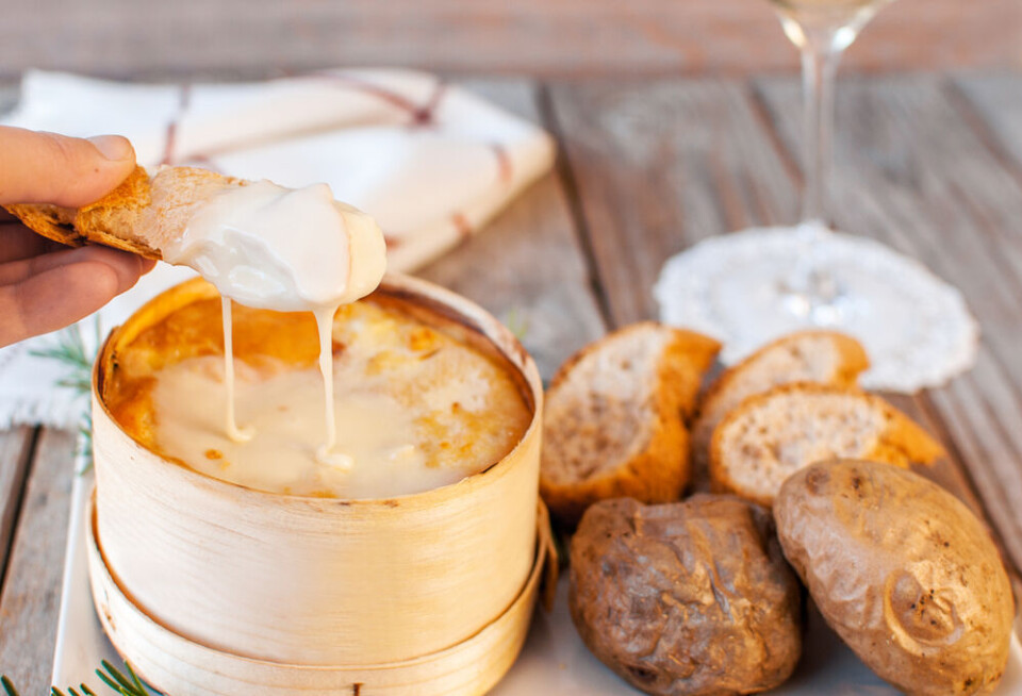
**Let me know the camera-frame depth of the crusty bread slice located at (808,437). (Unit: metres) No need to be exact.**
About 0.52 metres

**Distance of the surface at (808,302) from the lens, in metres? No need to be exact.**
About 0.68 metres

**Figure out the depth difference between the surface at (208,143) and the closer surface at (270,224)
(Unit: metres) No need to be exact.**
About 0.25 metres

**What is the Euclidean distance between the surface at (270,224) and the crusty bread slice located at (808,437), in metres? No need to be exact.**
About 0.18 metres

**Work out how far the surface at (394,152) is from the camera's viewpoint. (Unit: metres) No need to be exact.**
About 0.69 metres

